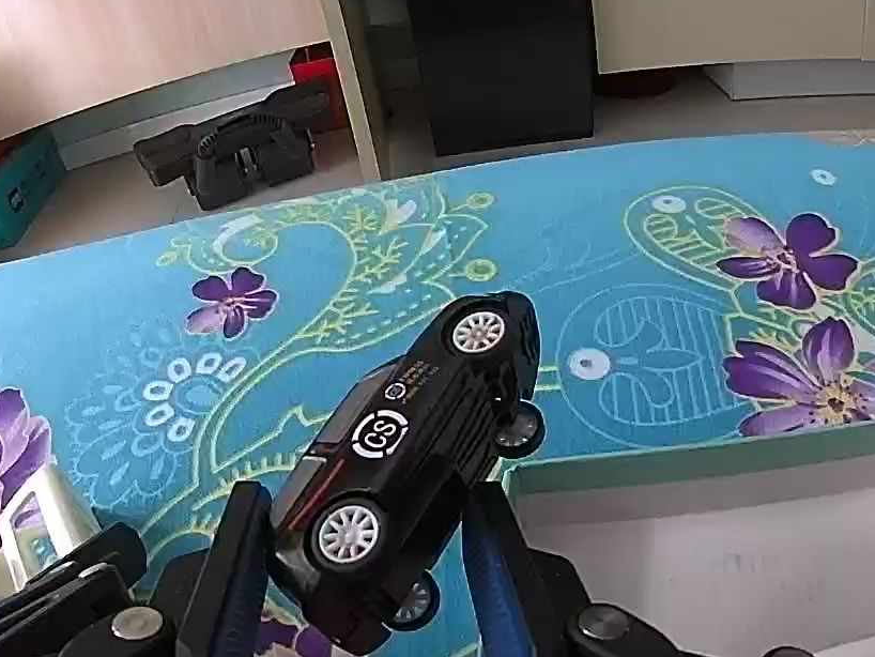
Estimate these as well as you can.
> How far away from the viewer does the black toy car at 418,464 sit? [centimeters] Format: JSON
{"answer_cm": 10.6}
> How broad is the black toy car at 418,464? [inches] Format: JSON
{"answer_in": 1.1}
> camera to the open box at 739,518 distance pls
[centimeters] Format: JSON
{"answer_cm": 16.7}
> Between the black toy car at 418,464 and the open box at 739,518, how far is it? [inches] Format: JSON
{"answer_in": 4.9}
